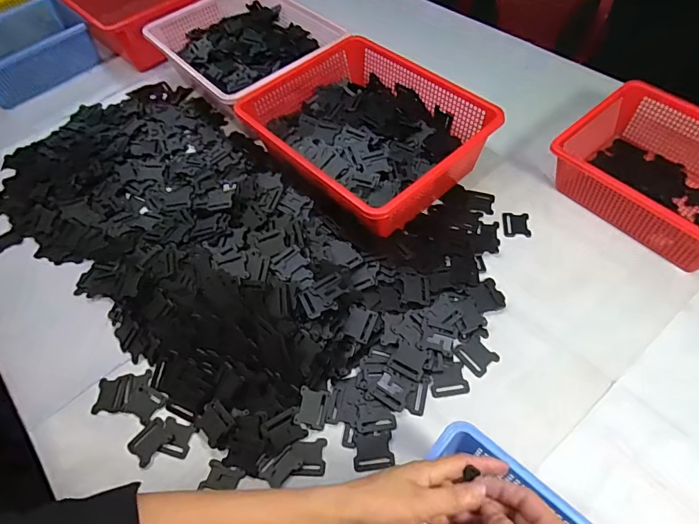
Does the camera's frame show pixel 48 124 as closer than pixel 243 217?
No

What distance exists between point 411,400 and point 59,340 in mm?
545

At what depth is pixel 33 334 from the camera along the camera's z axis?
69.9cm

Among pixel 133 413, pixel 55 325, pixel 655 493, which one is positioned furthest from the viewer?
pixel 55 325

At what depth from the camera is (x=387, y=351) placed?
1.991ft

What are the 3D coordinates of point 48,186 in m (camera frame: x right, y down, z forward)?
(-0.601, -0.150, 0.887)

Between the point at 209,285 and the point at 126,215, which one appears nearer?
the point at 209,285

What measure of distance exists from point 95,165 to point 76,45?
0.486m

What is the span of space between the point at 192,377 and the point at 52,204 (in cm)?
51.8

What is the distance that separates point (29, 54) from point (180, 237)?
0.804 meters

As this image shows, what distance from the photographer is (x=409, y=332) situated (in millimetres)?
600

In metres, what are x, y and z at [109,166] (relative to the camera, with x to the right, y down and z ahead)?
(-0.491, -0.197, 0.902)

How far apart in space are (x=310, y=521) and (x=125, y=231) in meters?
0.664

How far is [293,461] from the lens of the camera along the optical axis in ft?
1.786

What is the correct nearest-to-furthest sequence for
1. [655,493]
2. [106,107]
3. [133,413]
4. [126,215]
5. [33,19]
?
[655,493], [133,413], [126,215], [106,107], [33,19]

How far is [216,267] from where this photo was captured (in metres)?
0.647

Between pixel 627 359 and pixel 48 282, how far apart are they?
0.917 metres

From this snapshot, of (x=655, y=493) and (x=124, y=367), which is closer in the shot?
(x=655, y=493)

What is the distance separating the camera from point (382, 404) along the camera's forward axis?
564 mm

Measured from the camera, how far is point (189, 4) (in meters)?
1.083

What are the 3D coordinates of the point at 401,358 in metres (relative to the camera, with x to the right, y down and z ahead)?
(0.074, 0.135, 0.587)

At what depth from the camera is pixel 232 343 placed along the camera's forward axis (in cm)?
60.2

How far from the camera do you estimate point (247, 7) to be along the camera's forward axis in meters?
1.075
